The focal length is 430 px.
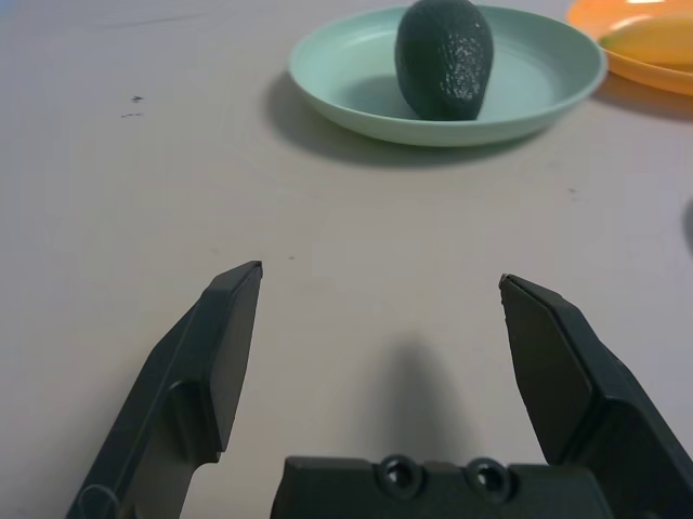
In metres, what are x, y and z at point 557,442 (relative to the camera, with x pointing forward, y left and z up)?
(0.090, -0.045, -0.039)

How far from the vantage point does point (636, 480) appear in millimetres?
73

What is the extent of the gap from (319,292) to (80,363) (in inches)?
3.78

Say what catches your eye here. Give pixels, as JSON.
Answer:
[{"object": "avocado", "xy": [444, 55]}]

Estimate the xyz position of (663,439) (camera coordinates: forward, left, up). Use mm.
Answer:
(69, -52, -29)

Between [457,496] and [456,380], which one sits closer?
[457,496]

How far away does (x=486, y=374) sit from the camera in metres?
0.148

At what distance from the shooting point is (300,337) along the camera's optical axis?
16.4cm

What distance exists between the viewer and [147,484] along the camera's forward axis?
0.069m

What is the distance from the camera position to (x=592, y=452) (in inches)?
3.25

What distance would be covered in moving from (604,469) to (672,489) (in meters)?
0.013

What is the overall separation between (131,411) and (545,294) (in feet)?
0.307

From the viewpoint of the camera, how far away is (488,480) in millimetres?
61

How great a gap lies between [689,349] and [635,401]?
0.099 m

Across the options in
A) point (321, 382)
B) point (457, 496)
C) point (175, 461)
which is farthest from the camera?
point (321, 382)

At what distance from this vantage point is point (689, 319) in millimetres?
156

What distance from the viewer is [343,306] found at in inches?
6.79

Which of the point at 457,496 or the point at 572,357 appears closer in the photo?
the point at 457,496
